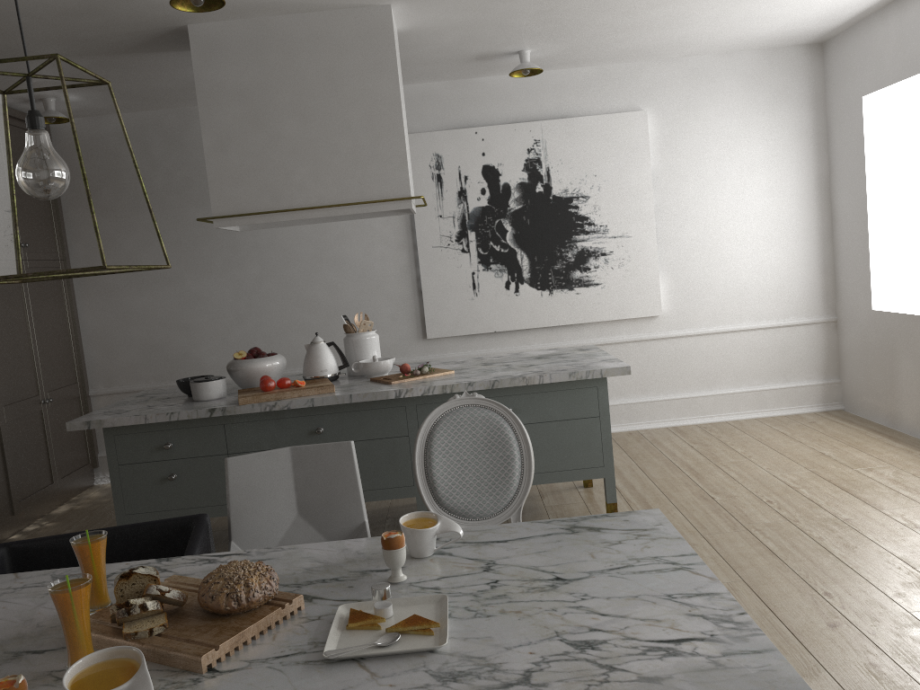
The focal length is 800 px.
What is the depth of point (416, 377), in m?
3.631
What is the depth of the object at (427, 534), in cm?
178.2
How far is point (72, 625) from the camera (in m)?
1.331
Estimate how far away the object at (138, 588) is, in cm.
157.0
